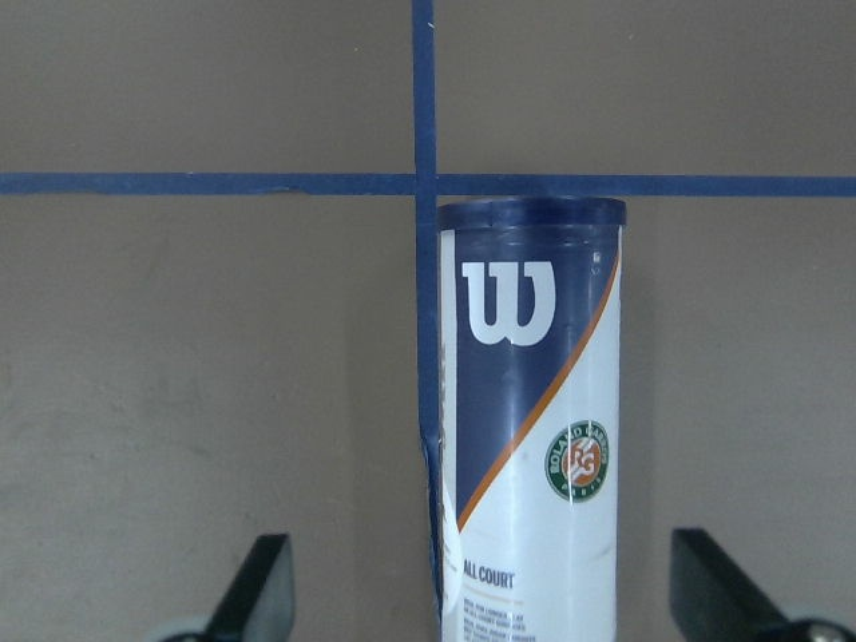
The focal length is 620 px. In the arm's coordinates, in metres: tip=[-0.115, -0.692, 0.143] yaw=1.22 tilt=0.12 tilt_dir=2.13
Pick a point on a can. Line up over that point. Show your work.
Can: pixel (530, 266)
Spot straight below the gripper: (444, 462)
Offset right in the picture ≈ 0.030 m
Offset up in the picture ≈ 0.075 m
Picture right, in the arm's axes = (cos(yaw), sin(yaw)) = (cos(1.22), sin(1.22)) = (0.344, 0.939)
Picture up, in the arm's axes = (-sin(yaw), cos(yaw)) = (-0.939, 0.344)
Move = offset right · picture right + offset up · picture up = 0.030 · (0.344, 0.939) + 0.075 · (-0.939, 0.344) = (-0.060, 0.054) m
New position = tip + move = (-0.115, -0.692) + (-0.060, 0.054) = (-0.175, -0.638) m
Length of the move = √((-0.060)² + 0.054²) = 0.081 m
Lined up before moving (within 0.02 m)? 0.081 ≥ 0.02, so no
